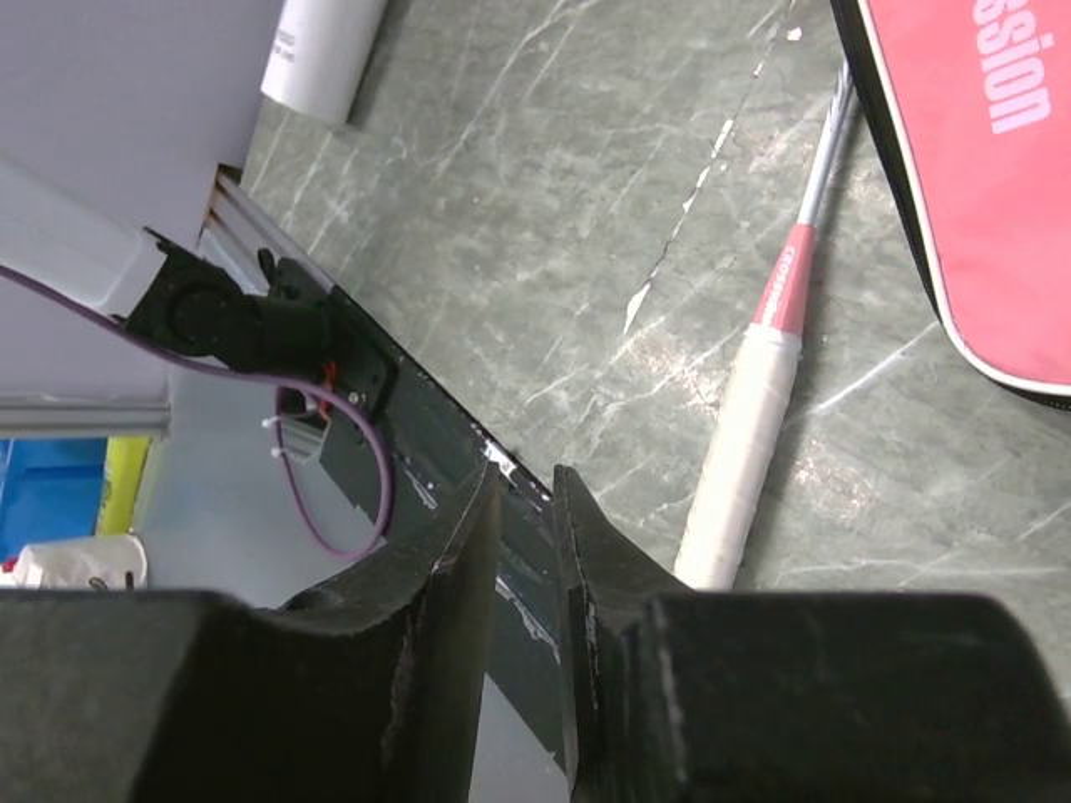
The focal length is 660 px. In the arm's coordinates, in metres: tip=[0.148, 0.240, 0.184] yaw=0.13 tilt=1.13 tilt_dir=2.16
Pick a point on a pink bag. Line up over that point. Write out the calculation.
Pink bag: pixel (964, 79)
Going straight down, the gripper lands at: (822, 463)
Gap right in the image ≈ 0.063 m
Gap up in the image ≈ 0.128 m
Image right, in the arm's axes = (cos(yaw), sin(yaw)) = (cos(0.13), sin(0.13)) = (0.992, 0.130)
Image up, in the arm's axes = (-sin(yaw), cos(yaw)) = (-0.130, 0.992)
Move = gap right × image right + gap up × image up = 0.063 × (0.992, 0.130) + 0.128 × (-0.130, 0.992) = (0.046, 0.135) m
Goal = tip + move = (0.148, 0.240) + (0.046, 0.135) = (0.194, 0.375) m
Length of the move = √(0.046² + 0.135²) = 0.143 m
Lined up already (within 0.02 m)? 0.143 ≥ 0.02, so no
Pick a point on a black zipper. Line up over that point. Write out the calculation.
Black zipper: pixel (897, 184)
Going straight down, the gripper lands at: (822, 463)
Gap right in the image ≈ 0.040 m
Gap up in the image ≈ 0.101 m
Image right, in the arm's axes = (cos(yaw), sin(yaw)) = (cos(0.13), sin(0.13)) = (0.992, 0.130)
Image up, in the arm's axes = (-sin(yaw), cos(yaw)) = (-0.130, 0.992)
Move = gap right × image right + gap up × image up = 0.040 × (0.992, 0.130) + 0.101 × (-0.130, 0.992) = (0.027, 0.105) m
Goal = tip + move = (0.148, 0.240) + (0.027, 0.105) = (0.175, 0.345) m
Length of the move = √(0.027² + 0.105²) = 0.108 m
Lined up already (within 0.02 m)? 0.108 ≥ 0.02, so no
